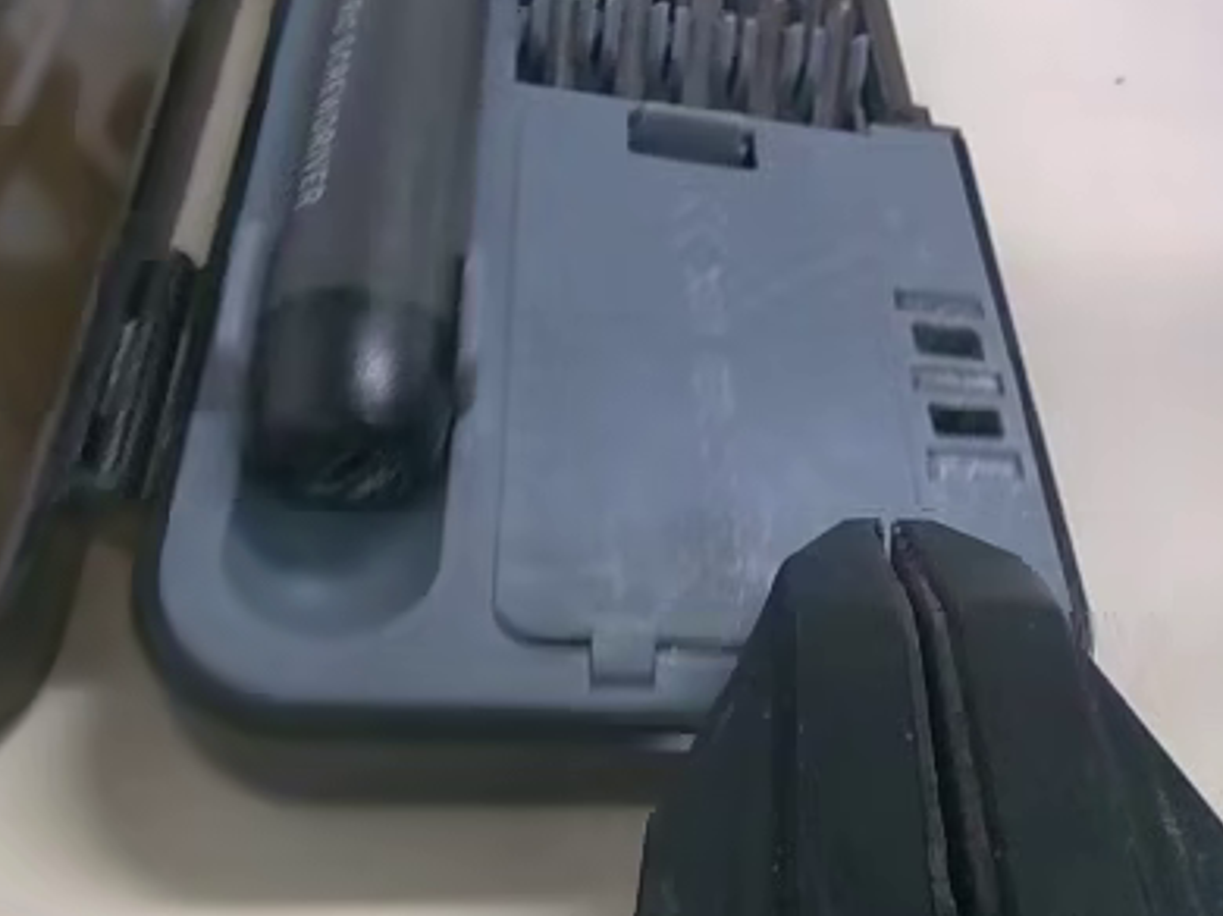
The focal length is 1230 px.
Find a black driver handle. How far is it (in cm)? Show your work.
Pixel: (381, 117)
Edges: (314, 99), (477, 114)
Apparent size = √((477 - 314)² + (114 - 99)²) = 164 px
True size ≈ 1.6 cm
Distance = focal length · true size / apparent size = 1230 · 1.6 / 164 = 12.0 cm
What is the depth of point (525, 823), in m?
0.104
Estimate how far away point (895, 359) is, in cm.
12.7
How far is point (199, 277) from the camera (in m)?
0.114
